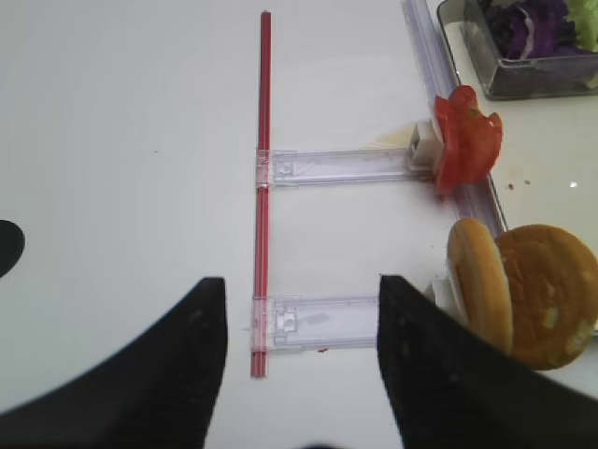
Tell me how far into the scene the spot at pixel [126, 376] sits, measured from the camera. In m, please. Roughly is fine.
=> The spot at pixel [126, 376] lies at roughly 0.07 m from the camera.
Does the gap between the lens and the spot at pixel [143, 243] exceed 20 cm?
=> yes
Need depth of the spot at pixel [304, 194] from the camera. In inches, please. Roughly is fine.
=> From the lens, the spot at pixel [304, 194] is about 15 in away.
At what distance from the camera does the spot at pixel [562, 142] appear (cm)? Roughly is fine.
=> Relative to the camera, the spot at pixel [562, 142] sits at a depth of 41 cm.
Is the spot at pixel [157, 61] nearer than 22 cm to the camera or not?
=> no
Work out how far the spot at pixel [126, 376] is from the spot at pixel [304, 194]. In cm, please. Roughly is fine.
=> The actual distance between the spot at pixel [126, 376] and the spot at pixel [304, 194] is close to 32 cm.
